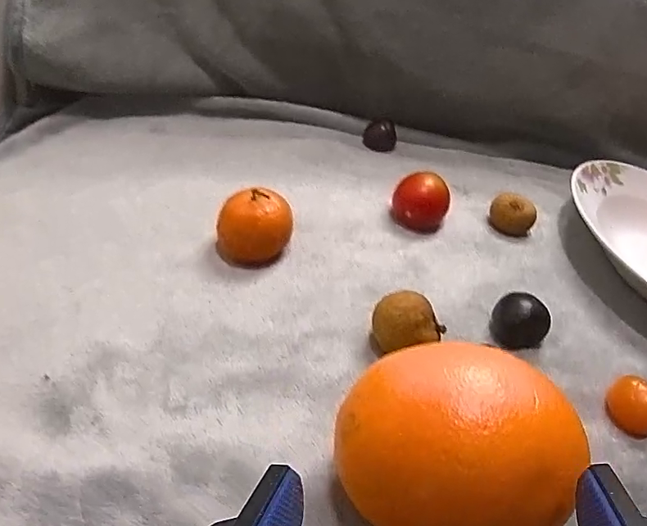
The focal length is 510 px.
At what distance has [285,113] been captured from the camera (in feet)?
1.19

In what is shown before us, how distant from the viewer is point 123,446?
160mm

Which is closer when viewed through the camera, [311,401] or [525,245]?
[311,401]

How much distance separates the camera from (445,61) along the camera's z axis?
0.33 metres

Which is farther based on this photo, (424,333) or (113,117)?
(113,117)

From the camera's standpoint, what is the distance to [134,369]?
18.6cm

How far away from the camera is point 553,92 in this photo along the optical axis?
1.077 feet

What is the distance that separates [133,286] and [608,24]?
339mm

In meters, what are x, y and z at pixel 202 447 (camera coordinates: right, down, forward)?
(-0.044, 0.061, 0.163)

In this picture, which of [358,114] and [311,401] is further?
[358,114]

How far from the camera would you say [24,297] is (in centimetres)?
21.0

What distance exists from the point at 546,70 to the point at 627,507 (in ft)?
1.05

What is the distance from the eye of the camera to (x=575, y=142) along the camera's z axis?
1.177 feet

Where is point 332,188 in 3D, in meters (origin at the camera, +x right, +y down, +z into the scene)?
(0.005, -0.044, 0.298)

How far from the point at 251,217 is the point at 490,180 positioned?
0.18 meters

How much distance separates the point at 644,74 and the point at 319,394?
33.5 centimetres

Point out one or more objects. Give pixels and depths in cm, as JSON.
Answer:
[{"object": "dark plum", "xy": [519, 320], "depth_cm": 20.9}, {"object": "dark fruit", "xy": [380, 133], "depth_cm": 33.9}, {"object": "floral plate", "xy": [622, 223], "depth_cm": 30.5}, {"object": "mandarin", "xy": [253, 226], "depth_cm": 23.1}, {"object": "large orange", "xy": [459, 448], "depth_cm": 11.3}, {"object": "red fruit", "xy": [421, 200], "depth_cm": 26.8}]

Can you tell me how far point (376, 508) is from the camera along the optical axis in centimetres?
12.3
